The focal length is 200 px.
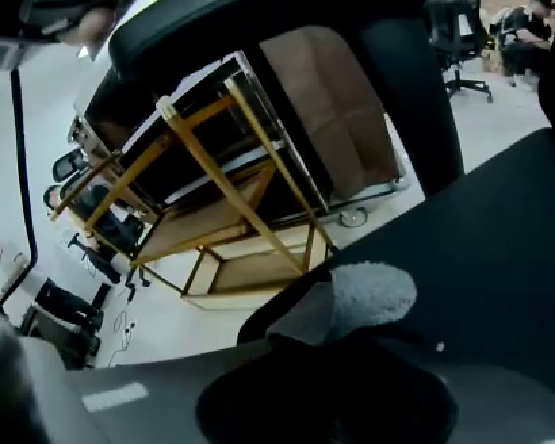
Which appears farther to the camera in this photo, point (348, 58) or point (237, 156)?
point (237, 156)

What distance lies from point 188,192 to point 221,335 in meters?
0.66

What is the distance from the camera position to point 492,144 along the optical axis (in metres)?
0.78

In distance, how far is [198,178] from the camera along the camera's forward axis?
849 mm

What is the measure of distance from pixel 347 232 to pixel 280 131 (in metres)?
0.53

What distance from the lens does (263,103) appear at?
1.886 ft

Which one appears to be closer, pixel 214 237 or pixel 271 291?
pixel 214 237

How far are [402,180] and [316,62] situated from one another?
0.50 meters

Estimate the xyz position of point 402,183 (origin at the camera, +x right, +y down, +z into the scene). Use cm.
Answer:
(45.2, -14.9, 65.1)

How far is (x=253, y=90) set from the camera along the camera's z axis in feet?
1.83

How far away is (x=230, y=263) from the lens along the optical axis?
1170mm

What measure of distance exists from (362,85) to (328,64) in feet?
0.37

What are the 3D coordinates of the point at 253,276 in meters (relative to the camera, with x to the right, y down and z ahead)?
(-0.117, 0.259, 0.980)

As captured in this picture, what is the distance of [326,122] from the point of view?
1.936ft

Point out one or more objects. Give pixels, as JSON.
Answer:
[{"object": "grey fluffy cloth", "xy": [363, 293]}]

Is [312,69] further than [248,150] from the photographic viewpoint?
No

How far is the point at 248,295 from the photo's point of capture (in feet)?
2.52

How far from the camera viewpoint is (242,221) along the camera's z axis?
17.87 inches
